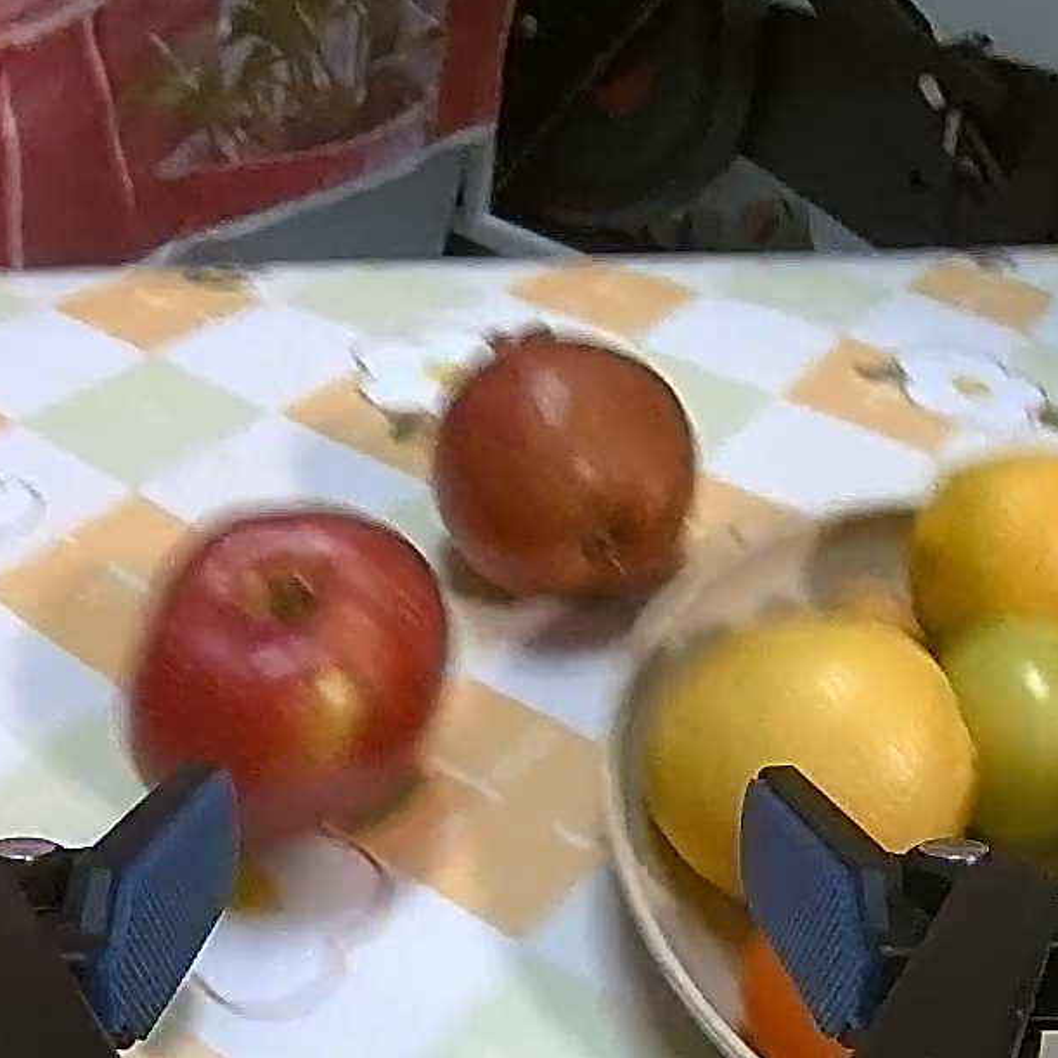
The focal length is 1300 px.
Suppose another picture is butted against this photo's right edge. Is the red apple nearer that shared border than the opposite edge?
no
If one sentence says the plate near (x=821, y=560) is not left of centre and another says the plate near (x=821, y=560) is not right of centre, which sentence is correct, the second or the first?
the first
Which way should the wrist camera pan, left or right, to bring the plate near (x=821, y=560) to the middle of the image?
right
